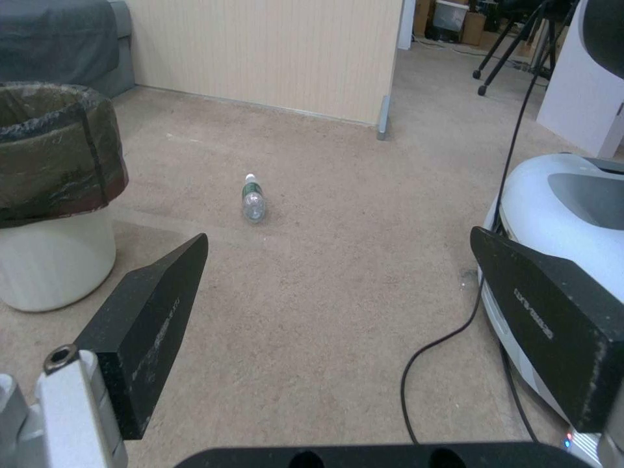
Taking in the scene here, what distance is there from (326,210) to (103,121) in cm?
53.7

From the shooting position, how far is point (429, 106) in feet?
5.665

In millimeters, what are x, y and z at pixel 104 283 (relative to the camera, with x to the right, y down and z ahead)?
(-418, 75, 629)

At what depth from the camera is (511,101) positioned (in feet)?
6.589

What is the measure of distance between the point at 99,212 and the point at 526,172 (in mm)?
786

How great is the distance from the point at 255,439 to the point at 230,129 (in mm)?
986

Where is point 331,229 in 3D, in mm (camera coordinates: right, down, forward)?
(48, -8, 823)

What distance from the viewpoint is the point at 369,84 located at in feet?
4.503

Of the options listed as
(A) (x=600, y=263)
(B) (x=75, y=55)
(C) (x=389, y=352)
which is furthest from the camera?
(B) (x=75, y=55)

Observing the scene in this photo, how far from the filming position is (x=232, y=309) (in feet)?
2.000

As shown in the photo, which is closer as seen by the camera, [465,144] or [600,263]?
[600,263]

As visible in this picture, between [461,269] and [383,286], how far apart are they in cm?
21.6

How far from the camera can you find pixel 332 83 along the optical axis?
140.0 cm

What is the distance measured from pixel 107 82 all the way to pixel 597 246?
1608 millimetres

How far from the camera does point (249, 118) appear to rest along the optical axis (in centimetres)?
133.3

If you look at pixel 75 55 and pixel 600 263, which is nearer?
pixel 600 263

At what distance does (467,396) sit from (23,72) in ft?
4.361

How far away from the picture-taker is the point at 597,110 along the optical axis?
1.336 m

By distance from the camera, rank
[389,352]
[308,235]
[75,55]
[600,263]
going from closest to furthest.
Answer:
[600,263] < [389,352] < [308,235] < [75,55]

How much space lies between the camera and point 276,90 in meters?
1.466

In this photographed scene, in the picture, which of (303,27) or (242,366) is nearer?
(242,366)

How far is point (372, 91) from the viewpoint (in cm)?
138.6

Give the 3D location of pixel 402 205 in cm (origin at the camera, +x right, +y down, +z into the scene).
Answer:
(26.6, -6.3, 94.4)
